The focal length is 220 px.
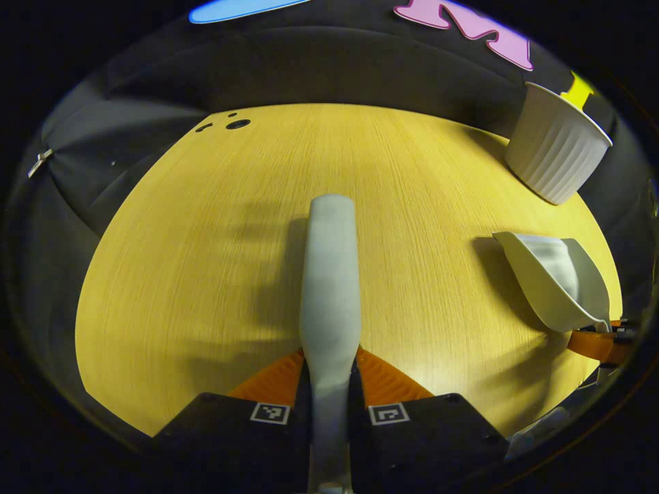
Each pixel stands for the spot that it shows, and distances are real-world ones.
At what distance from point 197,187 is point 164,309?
189 mm

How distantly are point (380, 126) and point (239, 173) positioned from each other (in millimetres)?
283

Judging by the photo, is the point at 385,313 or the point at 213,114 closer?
the point at 385,313

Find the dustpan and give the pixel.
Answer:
(553, 278)

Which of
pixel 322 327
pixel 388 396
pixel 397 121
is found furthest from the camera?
pixel 397 121

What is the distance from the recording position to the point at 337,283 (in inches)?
5.10

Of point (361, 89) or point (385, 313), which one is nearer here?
point (385, 313)

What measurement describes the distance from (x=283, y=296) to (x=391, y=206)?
0.16 metres

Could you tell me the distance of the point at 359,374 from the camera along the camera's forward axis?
0.10 meters

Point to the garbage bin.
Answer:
(557,151)

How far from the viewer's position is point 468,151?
0.33 m

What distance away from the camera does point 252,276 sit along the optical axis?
0.18 metres

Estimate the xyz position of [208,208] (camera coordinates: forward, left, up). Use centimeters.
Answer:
(23.2, 14.6, 5.4)

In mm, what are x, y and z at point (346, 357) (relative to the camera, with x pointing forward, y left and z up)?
(108, -10, -69)

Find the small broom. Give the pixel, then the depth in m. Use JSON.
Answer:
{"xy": [331, 274], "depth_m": 0.133}

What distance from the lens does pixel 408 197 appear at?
246 mm

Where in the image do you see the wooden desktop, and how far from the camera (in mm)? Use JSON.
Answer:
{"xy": [204, 241], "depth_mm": 206}

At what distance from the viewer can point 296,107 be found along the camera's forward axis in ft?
1.38

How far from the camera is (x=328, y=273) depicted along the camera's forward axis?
0.13 meters

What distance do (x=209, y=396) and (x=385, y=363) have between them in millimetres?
101

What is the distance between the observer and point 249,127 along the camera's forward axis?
0.36 meters
